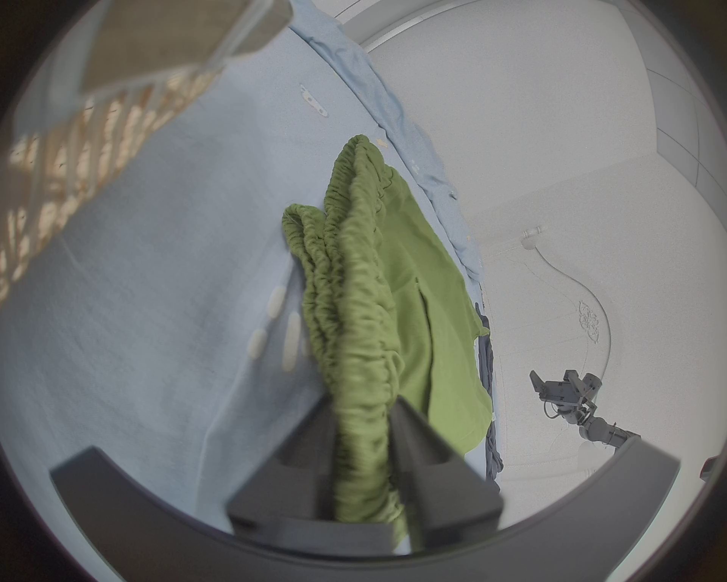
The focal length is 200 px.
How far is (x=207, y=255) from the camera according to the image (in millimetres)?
60

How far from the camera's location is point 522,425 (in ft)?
2.014

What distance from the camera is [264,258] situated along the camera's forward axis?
0.081 m

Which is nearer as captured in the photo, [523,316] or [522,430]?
[522,430]

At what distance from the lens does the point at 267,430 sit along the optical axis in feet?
0.198

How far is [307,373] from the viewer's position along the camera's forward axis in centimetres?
8.2

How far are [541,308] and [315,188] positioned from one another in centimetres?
120.6

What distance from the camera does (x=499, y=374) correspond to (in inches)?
31.86

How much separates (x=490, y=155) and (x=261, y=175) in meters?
1.767

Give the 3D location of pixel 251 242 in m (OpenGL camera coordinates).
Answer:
(-0.049, 0.021, -0.077)

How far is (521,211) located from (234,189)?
1.852 m

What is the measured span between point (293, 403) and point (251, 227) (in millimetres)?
78

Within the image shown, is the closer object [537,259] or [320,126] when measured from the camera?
[320,126]

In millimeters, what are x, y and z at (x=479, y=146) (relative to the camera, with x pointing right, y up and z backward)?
(866, 1072, -1117)

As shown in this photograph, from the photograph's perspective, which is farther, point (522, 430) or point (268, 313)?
point (522, 430)

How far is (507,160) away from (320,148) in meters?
1.769

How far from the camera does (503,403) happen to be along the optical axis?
0.724 metres

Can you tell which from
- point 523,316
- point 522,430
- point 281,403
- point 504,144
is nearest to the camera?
point 281,403

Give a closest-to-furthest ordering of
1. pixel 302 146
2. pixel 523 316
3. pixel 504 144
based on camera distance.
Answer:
pixel 302 146 < pixel 523 316 < pixel 504 144

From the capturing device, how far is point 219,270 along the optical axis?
6.4 centimetres

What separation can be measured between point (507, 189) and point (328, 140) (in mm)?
1862

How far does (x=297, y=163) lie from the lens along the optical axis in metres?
0.116

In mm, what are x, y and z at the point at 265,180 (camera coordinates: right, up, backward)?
(-53, 60, -92)
